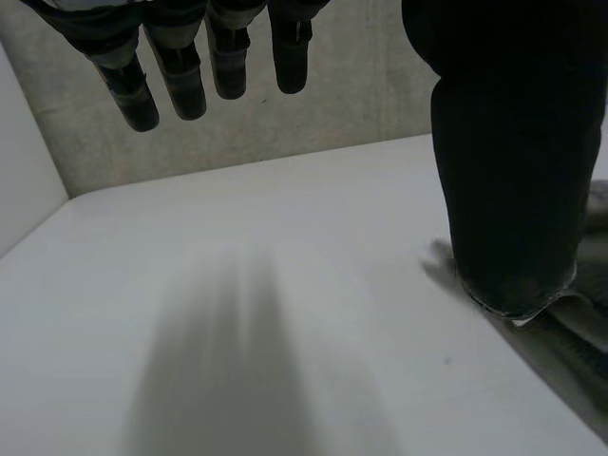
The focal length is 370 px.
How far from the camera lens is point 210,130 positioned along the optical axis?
638mm

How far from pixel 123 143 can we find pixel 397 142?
1.567 ft

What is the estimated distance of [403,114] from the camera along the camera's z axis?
2.229ft

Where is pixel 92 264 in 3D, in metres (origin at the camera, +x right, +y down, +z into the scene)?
(-0.226, 0.036, 0.394)

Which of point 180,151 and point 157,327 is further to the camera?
point 180,151

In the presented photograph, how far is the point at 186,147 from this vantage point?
2.112ft

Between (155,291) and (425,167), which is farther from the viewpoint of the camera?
(425,167)

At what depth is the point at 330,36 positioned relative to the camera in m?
0.605

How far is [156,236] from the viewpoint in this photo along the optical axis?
437 mm

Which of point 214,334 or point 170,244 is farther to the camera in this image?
point 170,244

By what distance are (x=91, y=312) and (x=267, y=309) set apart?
155mm

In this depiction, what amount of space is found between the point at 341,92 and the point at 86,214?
45.0 cm

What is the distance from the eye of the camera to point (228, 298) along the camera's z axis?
1.010 ft

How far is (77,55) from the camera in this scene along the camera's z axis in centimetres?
56.1

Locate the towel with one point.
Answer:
(579,332)

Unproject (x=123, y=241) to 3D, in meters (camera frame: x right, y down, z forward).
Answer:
(-0.212, 0.012, 0.435)

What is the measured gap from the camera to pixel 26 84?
1.846 feet

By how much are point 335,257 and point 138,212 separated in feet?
1.042
